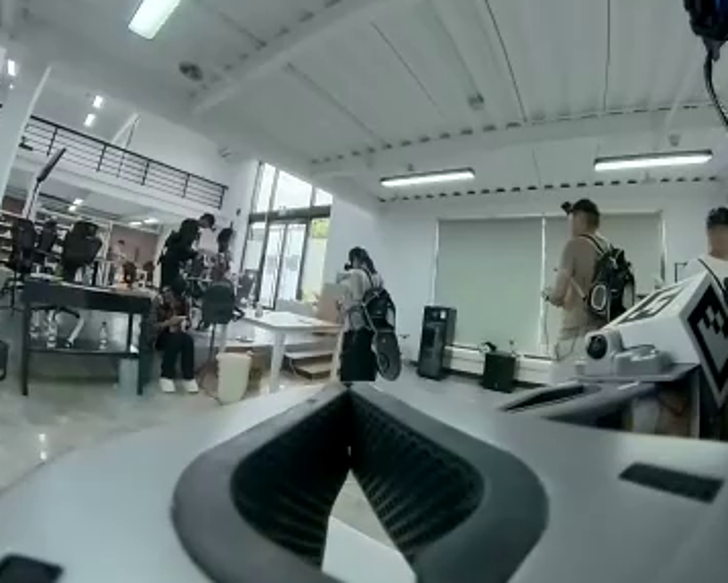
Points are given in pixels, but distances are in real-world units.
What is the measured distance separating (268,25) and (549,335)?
16.533 feet

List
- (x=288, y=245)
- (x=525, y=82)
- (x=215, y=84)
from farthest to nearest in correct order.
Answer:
(x=288, y=245)
(x=215, y=84)
(x=525, y=82)

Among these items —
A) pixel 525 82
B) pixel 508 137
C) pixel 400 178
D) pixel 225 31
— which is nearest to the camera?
pixel 225 31

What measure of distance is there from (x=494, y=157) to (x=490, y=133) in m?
0.718

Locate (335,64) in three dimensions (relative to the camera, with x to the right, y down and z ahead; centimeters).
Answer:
(-21.1, -179.6, 202.2)

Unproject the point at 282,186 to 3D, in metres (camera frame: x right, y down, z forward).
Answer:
(-1.510, -1.920, 5.322)

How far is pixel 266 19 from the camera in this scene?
1540 millimetres

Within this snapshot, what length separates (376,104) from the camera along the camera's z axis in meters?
2.558

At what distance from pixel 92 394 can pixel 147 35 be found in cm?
274.1

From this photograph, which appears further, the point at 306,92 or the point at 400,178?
the point at 400,178

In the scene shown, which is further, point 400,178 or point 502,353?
point 502,353

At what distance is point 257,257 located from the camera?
5.483 metres

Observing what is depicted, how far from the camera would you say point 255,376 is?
354.8cm

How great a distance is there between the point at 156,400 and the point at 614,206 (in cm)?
583.2

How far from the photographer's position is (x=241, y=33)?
65.91 inches

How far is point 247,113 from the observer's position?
283.6cm

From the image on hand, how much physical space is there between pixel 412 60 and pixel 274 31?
42.01 inches

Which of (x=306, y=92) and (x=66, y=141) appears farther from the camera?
(x=66, y=141)

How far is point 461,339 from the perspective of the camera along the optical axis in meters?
5.009

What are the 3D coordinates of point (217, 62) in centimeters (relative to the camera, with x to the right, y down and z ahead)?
(-125.2, -191.8, 199.0)

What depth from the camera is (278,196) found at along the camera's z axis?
539.2 centimetres

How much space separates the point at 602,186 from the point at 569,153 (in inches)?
49.59

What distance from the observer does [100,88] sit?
1.827 metres
